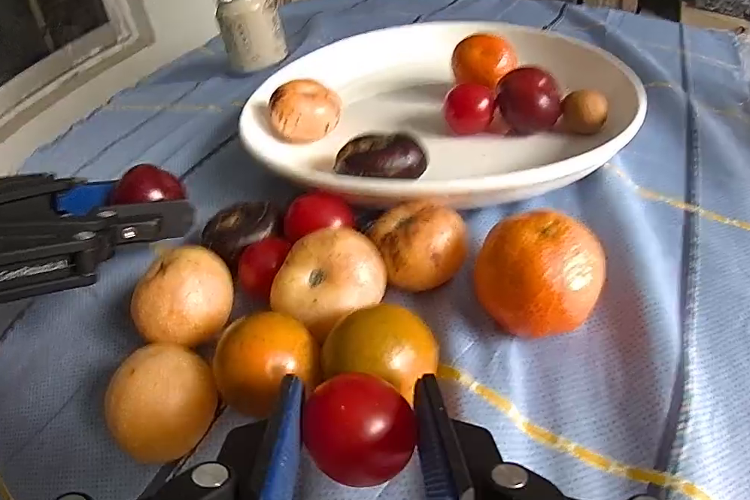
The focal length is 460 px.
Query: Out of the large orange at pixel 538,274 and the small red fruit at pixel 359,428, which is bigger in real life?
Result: The large orange
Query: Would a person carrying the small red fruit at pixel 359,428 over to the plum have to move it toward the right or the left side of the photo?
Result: Left
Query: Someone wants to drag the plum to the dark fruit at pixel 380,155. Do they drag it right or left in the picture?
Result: Right
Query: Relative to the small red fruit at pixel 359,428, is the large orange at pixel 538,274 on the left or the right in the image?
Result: Right
